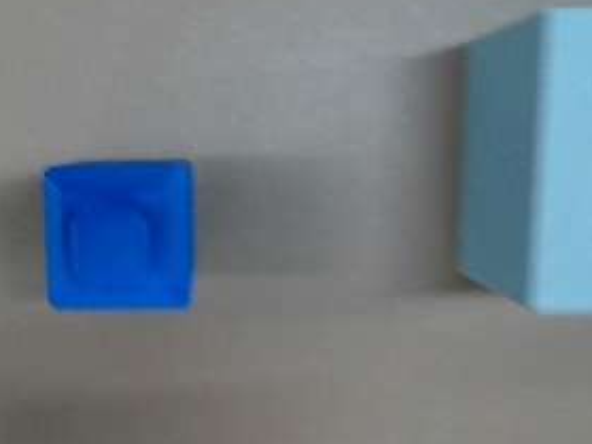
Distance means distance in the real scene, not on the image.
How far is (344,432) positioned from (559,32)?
177 millimetres

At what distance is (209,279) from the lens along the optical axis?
33.0 cm

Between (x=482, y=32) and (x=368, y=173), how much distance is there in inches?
2.72

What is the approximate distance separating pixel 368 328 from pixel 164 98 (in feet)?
0.41

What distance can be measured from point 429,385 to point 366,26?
14.7cm

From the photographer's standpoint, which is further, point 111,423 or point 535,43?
point 111,423

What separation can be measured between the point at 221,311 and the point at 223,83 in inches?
3.57

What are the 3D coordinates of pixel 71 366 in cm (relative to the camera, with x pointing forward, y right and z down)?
(32.8, -9.3, 6.0)

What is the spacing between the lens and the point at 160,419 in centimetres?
33.4

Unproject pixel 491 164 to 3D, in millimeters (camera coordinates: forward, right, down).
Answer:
(301, 68, -20)

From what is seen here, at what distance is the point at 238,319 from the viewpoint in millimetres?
333

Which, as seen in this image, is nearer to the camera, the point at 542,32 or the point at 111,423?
the point at 542,32

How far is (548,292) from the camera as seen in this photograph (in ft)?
0.86

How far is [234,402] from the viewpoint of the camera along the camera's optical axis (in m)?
0.34

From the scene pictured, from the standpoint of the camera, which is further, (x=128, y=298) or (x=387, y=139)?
(x=387, y=139)

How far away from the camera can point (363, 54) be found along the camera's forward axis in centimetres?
32.8

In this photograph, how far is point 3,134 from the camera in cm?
31.6

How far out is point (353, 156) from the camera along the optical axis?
33.1cm

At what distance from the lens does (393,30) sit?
0.33 meters

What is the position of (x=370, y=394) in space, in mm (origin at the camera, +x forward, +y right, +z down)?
(342, 30, 72)

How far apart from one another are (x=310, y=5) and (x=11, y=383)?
19.4 cm
